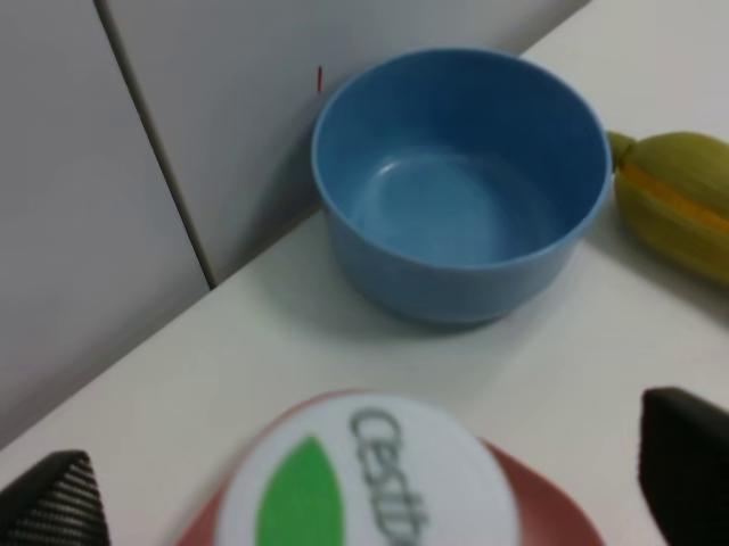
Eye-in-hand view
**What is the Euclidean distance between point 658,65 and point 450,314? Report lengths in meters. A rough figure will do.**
About 0.20 m, straight-line.

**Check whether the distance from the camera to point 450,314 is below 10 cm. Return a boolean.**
false

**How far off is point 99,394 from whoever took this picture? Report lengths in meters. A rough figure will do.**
I'd say 0.25 m.

